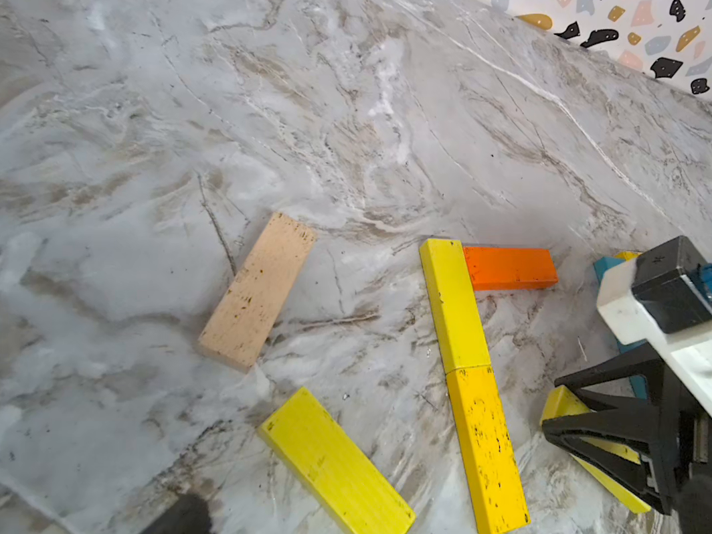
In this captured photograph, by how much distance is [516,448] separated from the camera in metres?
0.29

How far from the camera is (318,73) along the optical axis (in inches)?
14.46

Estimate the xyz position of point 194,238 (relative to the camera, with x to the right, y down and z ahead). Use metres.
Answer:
(-0.090, -0.016, 0.278)

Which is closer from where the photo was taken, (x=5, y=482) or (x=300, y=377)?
(x=5, y=482)

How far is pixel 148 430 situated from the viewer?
23.2 cm

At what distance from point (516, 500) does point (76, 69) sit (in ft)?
1.17

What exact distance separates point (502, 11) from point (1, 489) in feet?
1.91

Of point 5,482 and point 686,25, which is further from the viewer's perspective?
point 686,25

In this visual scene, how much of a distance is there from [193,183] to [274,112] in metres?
0.08

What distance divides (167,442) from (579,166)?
0.43m

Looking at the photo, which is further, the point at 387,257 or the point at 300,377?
the point at 387,257

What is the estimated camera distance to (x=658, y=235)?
1.480ft

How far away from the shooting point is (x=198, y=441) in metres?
0.24

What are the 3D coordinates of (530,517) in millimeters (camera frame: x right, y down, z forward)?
(111, 148, 273)

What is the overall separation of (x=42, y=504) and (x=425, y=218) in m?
0.26

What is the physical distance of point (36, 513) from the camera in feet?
0.68

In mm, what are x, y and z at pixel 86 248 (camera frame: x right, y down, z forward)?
(-135, -9, 257)

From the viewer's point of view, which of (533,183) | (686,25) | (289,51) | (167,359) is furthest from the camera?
(686,25)

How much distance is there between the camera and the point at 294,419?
24.2 cm

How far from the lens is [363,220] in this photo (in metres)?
0.32

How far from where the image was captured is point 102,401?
0.758 feet

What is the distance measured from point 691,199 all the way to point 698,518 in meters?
0.58

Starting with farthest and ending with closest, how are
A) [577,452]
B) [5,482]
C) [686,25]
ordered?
1. [686,25]
2. [577,452]
3. [5,482]
